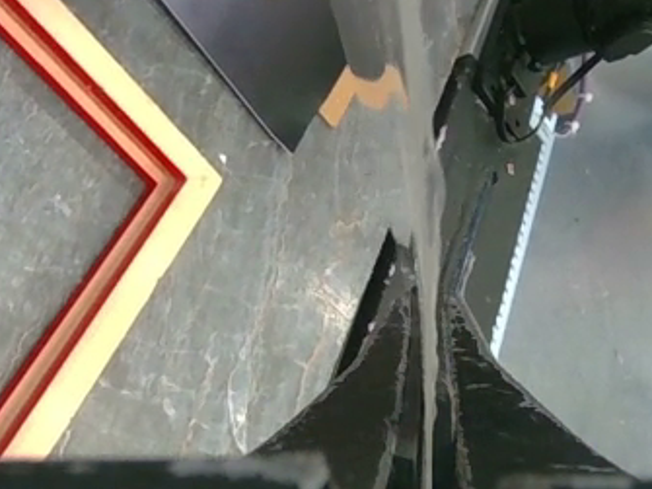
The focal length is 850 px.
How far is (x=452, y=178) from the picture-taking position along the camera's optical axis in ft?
1.942

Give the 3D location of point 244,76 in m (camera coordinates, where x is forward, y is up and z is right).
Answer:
(0.456, 0.090, -0.042)

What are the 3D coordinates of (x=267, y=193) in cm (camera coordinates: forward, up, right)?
(46.3, 2.8, -3.0)

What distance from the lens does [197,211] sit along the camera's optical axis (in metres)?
0.402

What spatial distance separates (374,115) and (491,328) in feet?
0.585

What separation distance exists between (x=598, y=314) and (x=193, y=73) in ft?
1.488

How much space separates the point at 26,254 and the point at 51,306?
0.078 feet

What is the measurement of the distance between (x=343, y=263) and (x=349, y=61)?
4.97 inches

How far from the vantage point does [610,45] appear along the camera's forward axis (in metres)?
0.624

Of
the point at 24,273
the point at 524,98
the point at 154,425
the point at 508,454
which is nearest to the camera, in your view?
the point at 508,454

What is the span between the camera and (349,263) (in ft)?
1.651

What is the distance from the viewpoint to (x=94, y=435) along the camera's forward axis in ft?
1.222

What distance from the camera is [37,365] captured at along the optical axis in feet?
1.153

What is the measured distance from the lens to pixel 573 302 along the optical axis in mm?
698

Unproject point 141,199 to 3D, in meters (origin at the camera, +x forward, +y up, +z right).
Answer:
(0.400, 0.021, -0.083)

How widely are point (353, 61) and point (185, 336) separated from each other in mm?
211

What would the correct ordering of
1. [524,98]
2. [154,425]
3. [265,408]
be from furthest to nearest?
1. [524,98]
2. [265,408]
3. [154,425]

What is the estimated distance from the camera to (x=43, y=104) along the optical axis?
37.6 centimetres

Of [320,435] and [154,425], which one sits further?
[154,425]

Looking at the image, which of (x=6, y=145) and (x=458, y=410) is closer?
(x=458, y=410)

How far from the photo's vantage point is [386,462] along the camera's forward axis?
0.078 meters

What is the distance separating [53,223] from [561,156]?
477 mm

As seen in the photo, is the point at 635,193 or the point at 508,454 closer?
the point at 508,454
